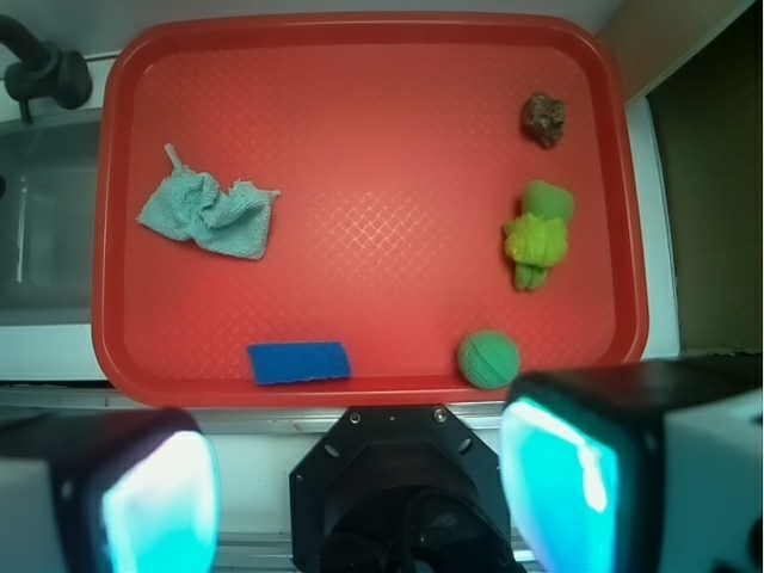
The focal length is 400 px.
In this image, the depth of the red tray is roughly 31.9cm.
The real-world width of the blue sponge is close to 2.8cm.
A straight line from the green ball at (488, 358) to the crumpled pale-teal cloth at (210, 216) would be 22.2cm long.
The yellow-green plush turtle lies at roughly 27.1cm from the camera.
